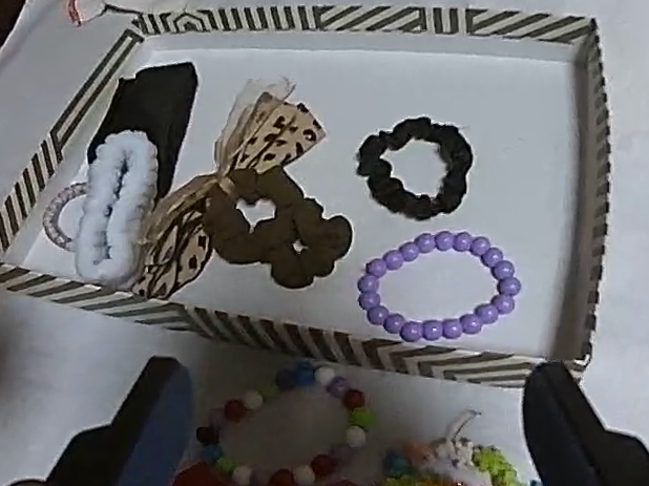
I'm curious, is the black scrunchie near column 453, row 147 wider than 9 cm?
A) No
B) Yes
A) No

Measured from the camera's view, what's the offset of the black scrunchie near column 453, row 147 from the striped tray near column 569, row 43 in left/right, up/down and forward/back?
A) 8.2 cm to the right, 7.0 cm up, 3.5 cm back
B) 8.2 cm to the left, 7.0 cm up, 3.5 cm back
C) 8.2 cm to the right, 7.0 cm down, 3.5 cm back
D) 8.2 cm to the left, 7.0 cm down, 3.5 cm back
D) 8.2 cm to the left, 7.0 cm down, 3.5 cm back

